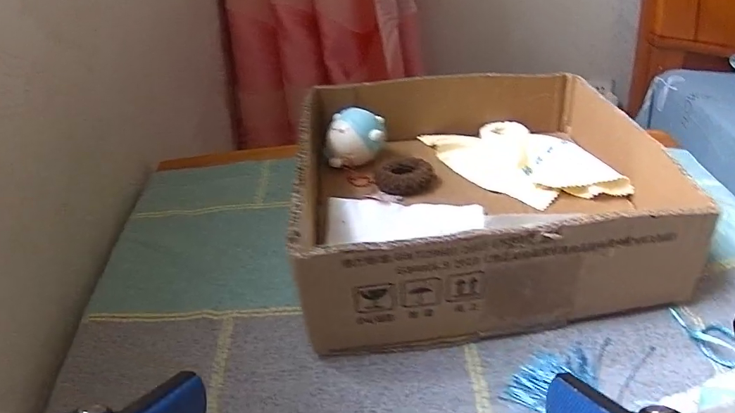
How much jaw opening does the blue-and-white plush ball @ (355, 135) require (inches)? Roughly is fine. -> 2 inches
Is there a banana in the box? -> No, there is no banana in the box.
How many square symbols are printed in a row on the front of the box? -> There are three square symbols.
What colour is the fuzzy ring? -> Dark brown
